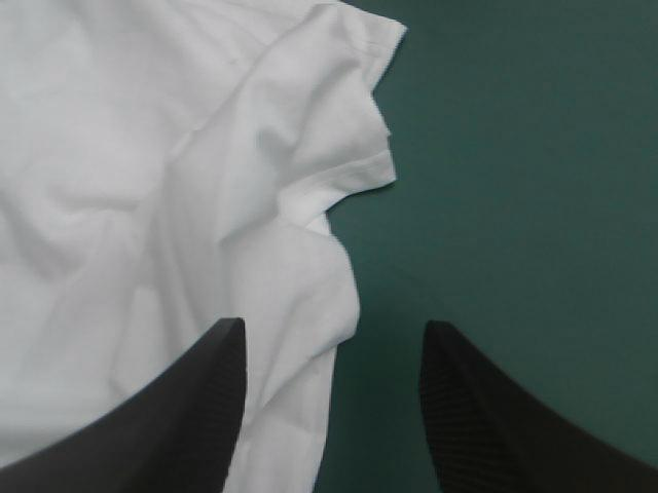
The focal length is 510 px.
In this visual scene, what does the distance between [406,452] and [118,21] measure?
0.931ft

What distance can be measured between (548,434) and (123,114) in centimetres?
27.2

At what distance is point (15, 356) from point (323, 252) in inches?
6.50

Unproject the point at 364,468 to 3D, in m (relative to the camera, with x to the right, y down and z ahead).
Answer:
(0.018, 0.118, 0.245)

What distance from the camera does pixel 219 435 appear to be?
9.9 cm

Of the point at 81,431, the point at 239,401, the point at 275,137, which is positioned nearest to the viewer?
the point at 81,431

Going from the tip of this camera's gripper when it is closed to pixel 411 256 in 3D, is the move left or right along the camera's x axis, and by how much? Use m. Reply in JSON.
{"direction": "right", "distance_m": 0.043}

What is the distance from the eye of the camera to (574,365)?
249 mm

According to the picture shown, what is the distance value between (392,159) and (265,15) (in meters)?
0.11

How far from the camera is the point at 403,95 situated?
11.19 inches

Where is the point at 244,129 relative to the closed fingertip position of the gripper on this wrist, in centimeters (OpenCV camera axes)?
(-3.7, -7.2, 9.4)

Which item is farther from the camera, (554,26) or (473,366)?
(554,26)

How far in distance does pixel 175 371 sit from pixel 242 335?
2.3 centimetres

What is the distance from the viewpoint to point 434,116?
0.28 m

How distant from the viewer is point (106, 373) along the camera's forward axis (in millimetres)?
256

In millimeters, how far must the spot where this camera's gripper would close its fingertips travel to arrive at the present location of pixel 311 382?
137

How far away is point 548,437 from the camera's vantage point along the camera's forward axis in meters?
0.07

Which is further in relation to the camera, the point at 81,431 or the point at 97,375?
the point at 97,375

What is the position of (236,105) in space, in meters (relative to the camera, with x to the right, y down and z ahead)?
(-0.039, -0.050, 0.217)

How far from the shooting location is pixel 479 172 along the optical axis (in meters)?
0.27

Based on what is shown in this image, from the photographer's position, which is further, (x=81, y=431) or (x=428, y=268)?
(x=428, y=268)

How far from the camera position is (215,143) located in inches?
8.62

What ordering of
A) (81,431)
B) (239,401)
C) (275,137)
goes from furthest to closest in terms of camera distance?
(275,137)
(239,401)
(81,431)

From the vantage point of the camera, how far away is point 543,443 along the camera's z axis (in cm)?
7.2

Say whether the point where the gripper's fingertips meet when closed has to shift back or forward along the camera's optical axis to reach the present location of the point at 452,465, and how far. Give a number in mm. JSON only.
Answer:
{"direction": "back", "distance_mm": 25}

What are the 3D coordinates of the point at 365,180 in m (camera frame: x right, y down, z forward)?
(0.020, -0.023, 0.271)
